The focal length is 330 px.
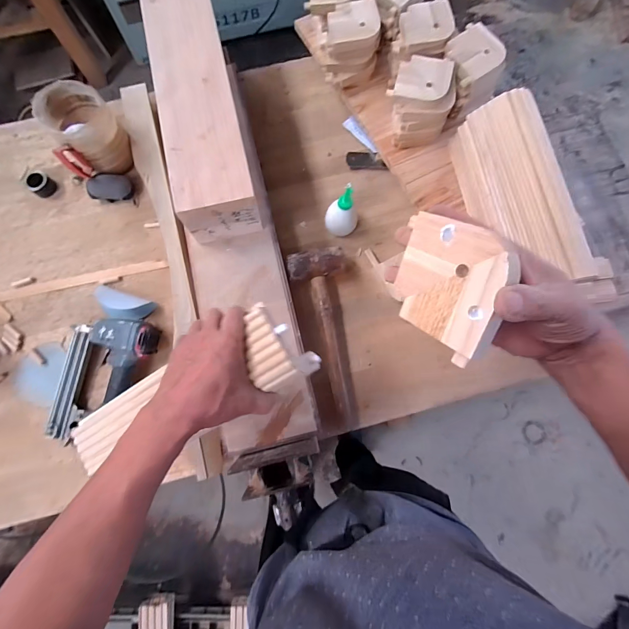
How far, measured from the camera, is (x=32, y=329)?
0.613 m

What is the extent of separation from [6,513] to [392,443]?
3.850 ft

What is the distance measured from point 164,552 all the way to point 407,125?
5.013 ft

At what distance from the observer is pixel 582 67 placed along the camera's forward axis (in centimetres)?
156.3

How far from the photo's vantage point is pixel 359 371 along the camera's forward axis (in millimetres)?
637

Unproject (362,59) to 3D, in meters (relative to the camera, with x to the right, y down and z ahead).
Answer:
(0.092, -0.496, 0.638)

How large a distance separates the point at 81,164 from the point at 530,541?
1.922m

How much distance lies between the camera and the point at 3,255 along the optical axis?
2.085 ft

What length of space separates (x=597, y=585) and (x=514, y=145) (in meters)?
1.692

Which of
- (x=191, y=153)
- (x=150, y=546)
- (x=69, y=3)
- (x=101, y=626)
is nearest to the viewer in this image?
(x=101, y=626)

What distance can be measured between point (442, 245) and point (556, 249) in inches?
13.95

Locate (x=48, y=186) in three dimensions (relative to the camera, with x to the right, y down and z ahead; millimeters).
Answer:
(-558, -270, 666)

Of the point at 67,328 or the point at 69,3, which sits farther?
the point at 69,3

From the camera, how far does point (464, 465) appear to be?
1.381 metres

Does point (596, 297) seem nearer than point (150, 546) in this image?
No

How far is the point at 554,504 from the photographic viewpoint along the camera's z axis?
135.0cm

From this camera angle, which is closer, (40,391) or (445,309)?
(445,309)

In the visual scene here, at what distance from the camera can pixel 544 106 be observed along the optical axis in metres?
1.584

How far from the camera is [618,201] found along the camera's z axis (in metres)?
1.385

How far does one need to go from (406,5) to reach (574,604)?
78.98 inches

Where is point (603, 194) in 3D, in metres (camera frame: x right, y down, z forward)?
(1.175, -0.492, 1.405)

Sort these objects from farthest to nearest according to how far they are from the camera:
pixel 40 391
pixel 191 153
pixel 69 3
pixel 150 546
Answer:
pixel 69 3, pixel 150 546, pixel 40 391, pixel 191 153

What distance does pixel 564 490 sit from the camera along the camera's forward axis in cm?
133.1
